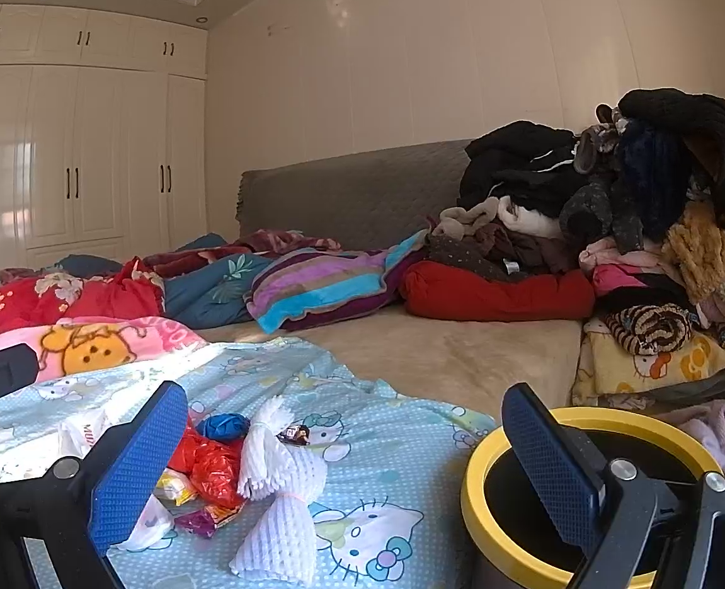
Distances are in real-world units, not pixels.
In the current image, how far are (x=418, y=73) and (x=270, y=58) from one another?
4.149 ft

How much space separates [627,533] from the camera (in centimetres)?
5.0

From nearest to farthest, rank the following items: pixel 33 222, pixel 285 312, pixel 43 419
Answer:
pixel 43 419
pixel 285 312
pixel 33 222

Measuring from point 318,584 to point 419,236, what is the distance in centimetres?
101.6

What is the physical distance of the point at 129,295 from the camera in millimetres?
867

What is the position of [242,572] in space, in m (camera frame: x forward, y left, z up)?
(0.219, 0.085, -0.205)

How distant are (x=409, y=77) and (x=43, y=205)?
8.370ft

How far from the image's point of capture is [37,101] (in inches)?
68.72

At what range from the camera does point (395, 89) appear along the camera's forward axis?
1.917m

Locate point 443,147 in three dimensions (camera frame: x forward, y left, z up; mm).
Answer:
(1729, -391, 697)

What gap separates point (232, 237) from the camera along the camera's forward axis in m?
2.915

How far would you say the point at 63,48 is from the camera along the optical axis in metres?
1.781

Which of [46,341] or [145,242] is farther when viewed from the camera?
[145,242]

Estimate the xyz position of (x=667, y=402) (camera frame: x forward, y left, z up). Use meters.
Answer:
(0.682, -0.733, -0.266)

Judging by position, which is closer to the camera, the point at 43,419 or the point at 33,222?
the point at 43,419

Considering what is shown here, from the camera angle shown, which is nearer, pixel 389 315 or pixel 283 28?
pixel 389 315

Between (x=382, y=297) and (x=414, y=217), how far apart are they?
777mm

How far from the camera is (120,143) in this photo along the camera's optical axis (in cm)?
237.1

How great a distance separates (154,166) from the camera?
2648mm

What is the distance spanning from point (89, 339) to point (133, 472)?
27.09 inches

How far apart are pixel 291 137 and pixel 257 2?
1328 millimetres

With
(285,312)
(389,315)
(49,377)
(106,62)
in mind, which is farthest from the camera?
(106,62)

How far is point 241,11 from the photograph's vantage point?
2.484 m
